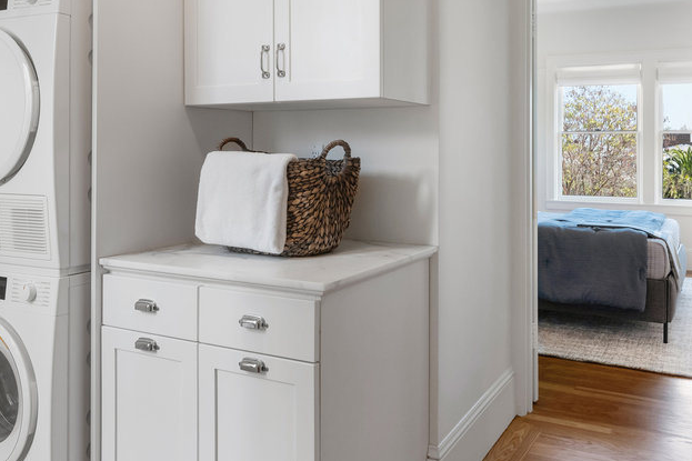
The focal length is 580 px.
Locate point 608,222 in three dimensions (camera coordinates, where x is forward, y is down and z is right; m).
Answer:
(4.17, -0.06, 1.98)

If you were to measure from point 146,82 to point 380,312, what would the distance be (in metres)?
1.08

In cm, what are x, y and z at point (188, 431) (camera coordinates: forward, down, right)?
(177, 55, -42)

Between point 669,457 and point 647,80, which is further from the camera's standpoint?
point 647,80

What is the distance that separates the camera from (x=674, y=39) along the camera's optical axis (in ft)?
17.6

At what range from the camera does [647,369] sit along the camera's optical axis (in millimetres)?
3184

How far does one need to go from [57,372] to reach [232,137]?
96 centimetres

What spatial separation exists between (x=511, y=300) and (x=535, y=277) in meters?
0.17

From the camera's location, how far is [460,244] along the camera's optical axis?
7.30 feet

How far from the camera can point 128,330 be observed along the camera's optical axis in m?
1.89

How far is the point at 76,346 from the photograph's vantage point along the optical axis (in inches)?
77.3

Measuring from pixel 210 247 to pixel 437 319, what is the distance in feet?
2.75

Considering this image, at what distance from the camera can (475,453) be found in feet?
7.82

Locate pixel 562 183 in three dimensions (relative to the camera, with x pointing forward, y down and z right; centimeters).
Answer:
(631, -53, 247)

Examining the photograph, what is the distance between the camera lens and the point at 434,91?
2.00 meters

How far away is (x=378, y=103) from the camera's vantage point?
1989mm

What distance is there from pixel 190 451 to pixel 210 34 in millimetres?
1317

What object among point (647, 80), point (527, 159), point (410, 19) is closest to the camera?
point (410, 19)

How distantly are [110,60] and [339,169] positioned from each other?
0.77 metres

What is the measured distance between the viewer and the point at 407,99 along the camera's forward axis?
1879mm

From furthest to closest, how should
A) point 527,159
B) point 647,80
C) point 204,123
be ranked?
point 647,80 → point 527,159 → point 204,123

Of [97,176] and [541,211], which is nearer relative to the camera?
[97,176]
